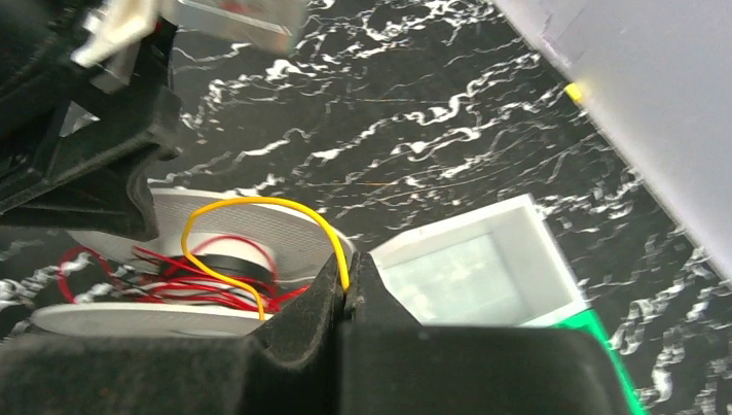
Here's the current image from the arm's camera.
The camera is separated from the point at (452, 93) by 0.573 m.
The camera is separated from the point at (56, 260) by 0.401 m.
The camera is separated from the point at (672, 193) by 0.571 m.
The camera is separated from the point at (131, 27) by 0.140 m.
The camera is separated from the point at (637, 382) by 0.464 m.
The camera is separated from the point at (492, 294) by 0.469 m.
